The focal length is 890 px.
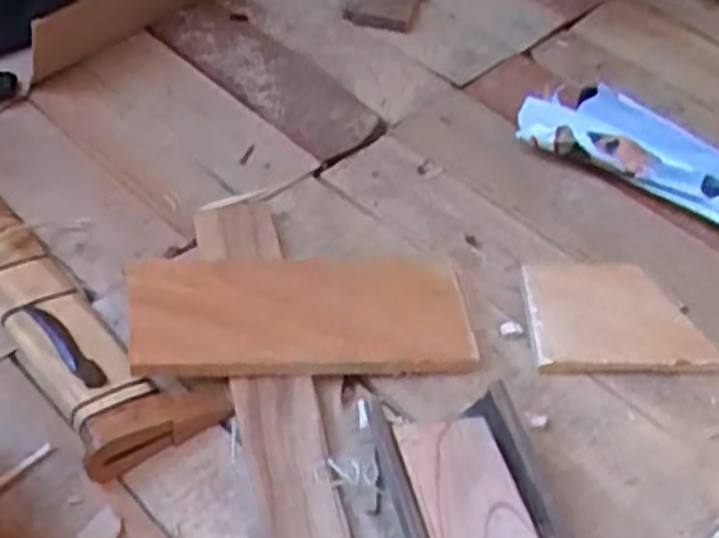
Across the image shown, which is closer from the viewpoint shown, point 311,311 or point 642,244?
point 311,311

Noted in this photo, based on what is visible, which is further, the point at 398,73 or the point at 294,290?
the point at 398,73

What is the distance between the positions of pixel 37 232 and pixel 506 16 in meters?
0.539

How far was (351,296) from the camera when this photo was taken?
0.646 meters

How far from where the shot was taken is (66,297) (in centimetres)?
63.7

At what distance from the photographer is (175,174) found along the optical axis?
782 millimetres

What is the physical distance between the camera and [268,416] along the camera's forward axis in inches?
22.83

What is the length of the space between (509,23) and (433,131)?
8.02 inches

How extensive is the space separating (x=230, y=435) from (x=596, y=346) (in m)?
0.269

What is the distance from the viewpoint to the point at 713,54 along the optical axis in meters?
0.941

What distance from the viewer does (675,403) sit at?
0.628 metres

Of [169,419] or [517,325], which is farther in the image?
[517,325]

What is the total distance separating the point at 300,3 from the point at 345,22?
5.8cm

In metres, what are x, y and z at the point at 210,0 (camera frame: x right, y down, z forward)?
(-0.153, -0.276, 0.920)

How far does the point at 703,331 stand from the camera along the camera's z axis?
0.667m

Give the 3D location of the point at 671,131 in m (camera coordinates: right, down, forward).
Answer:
(0.272, -0.120, 0.771)

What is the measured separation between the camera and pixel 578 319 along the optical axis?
654 millimetres

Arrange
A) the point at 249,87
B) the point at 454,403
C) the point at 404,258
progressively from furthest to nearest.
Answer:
the point at 249,87 > the point at 404,258 > the point at 454,403

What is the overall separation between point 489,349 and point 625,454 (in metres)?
0.118

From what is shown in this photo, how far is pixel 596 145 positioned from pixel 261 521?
1.397 feet

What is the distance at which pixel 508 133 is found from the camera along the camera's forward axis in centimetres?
80.8

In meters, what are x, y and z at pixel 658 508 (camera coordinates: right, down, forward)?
(0.194, 0.155, 0.569)

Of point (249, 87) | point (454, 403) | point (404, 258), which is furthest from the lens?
point (249, 87)
